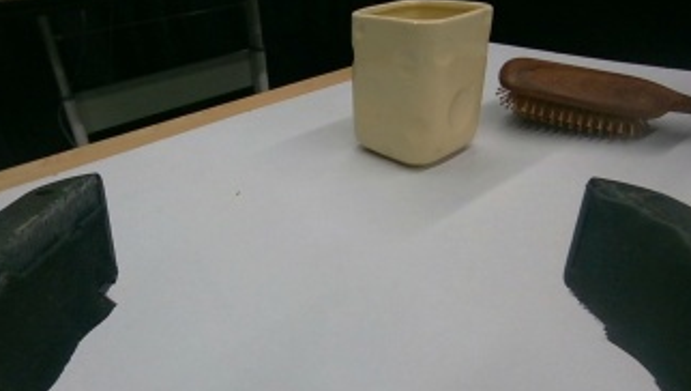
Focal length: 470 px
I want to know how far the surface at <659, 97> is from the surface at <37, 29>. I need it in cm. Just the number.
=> 162.7
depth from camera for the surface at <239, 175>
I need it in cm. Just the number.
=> 37.4
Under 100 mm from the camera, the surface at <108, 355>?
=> nope
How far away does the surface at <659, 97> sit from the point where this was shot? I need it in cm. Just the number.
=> 38.8
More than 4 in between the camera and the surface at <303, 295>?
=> yep
